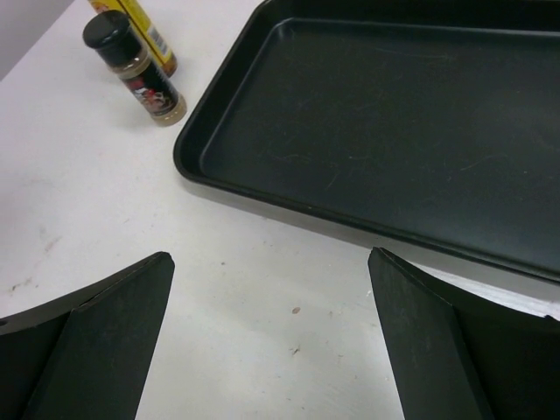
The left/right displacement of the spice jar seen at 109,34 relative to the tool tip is 12.9 centimeters left.
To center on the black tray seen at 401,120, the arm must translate right.
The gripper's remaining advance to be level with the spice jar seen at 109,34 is 20.1 centimeters.
